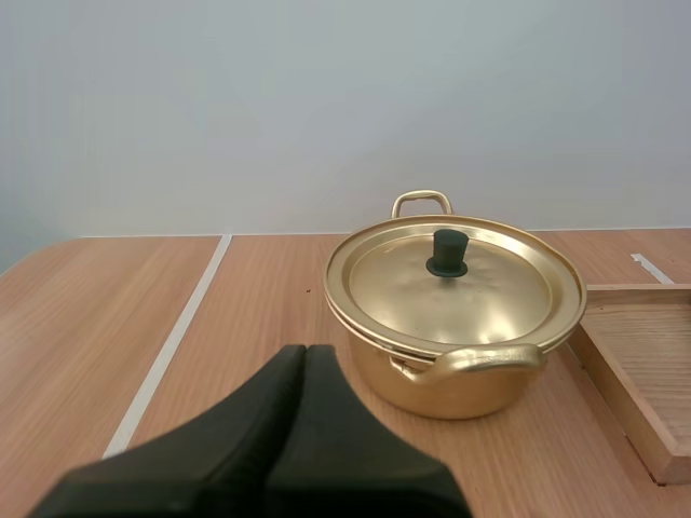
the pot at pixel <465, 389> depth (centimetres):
23.5
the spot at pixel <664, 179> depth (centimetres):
46.4
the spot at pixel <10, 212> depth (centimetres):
48.7
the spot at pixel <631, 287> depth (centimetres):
35.1
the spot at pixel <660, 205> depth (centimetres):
48.1
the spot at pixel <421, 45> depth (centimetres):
39.5
